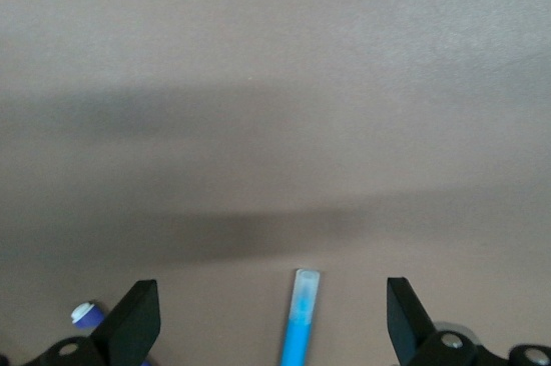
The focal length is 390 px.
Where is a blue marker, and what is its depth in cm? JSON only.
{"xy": [299, 328], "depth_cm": 26.1}
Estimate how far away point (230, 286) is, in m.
0.26
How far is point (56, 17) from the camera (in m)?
0.23
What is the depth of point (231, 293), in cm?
26.5
